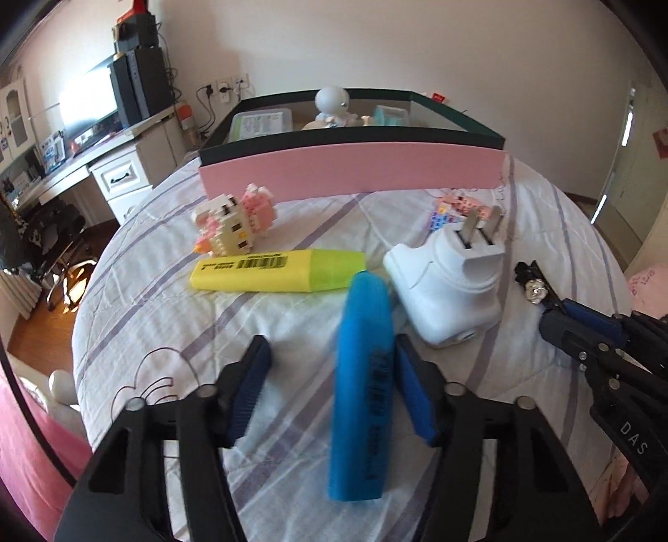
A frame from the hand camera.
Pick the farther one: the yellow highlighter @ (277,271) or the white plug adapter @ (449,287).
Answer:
Probably the yellow highlighter.
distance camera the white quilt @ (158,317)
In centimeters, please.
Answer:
Close to 12.8 cm.
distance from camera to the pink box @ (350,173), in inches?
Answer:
7.6 in from the camera.
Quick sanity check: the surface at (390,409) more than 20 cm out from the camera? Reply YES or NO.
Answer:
NO.
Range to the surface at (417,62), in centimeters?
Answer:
It's 95.7 cm away.
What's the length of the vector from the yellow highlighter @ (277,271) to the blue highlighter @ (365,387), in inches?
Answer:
Straight line: 3.0 in.
